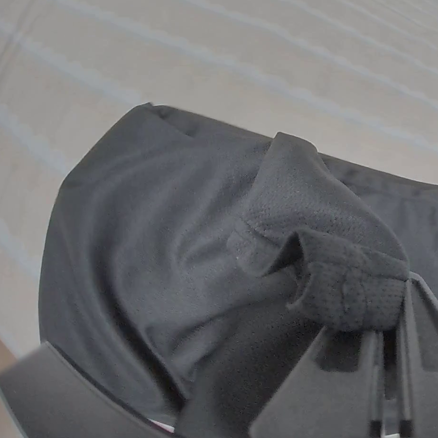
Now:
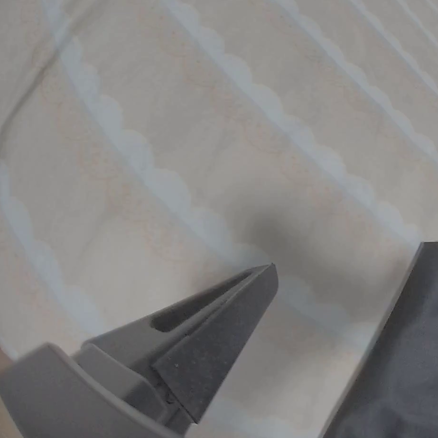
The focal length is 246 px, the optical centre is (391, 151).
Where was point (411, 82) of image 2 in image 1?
[213, 21]
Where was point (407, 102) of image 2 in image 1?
[207, 35]
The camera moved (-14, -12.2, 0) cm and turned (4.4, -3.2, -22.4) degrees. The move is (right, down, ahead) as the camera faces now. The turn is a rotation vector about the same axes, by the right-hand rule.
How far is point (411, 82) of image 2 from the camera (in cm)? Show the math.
In image 1: (213, 21)
Lens distortion: too large to triangulate
Depth ≈ 24.1 cm
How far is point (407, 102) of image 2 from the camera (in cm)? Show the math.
In image 1: (207, 35)
Lens distortion: too large to triangulate
Depth ≈ 22.7 cm
